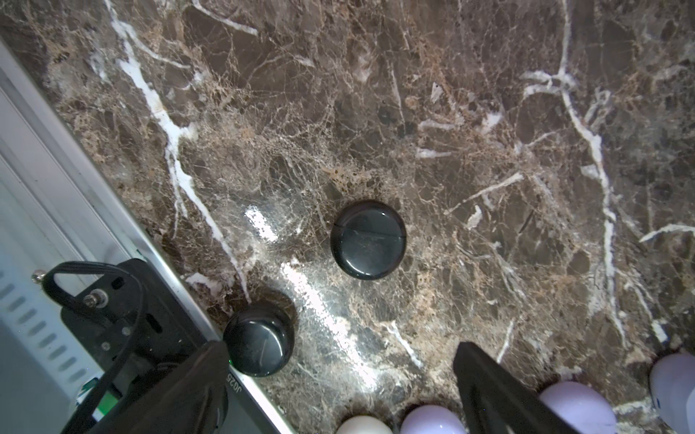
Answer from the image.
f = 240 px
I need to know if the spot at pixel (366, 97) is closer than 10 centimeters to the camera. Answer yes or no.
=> No.
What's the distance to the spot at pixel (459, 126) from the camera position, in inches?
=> 6.2 inches from the camera.
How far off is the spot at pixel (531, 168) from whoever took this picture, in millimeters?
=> Maybe 161 millimeters.
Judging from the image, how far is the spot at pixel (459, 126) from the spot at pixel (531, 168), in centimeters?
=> My estimate is 5.5 centimeters.
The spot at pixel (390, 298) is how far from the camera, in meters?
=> The depth is 0.177 meters.
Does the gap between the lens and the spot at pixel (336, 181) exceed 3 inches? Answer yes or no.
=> Yes.
